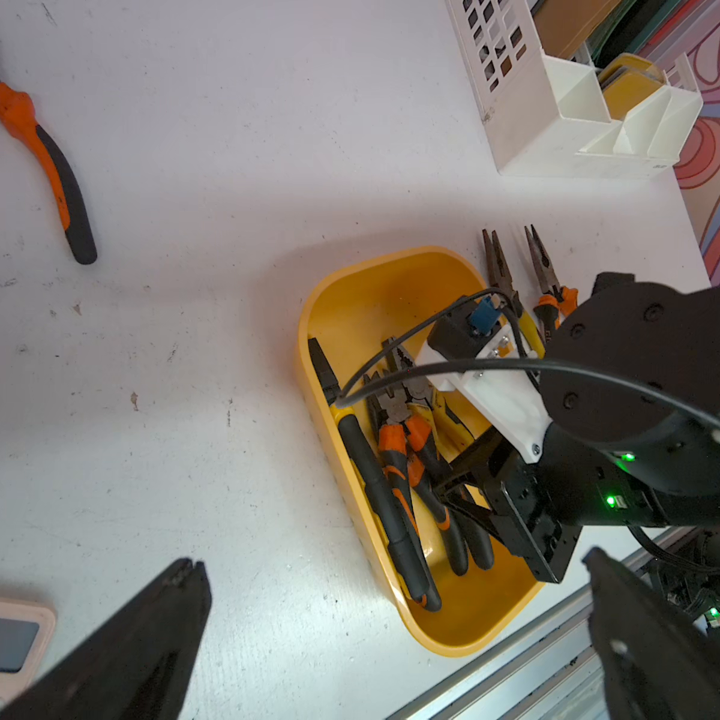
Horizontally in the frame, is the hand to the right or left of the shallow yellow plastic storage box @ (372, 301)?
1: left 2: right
2
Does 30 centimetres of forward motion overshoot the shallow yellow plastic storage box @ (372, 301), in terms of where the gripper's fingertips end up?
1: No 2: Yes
2
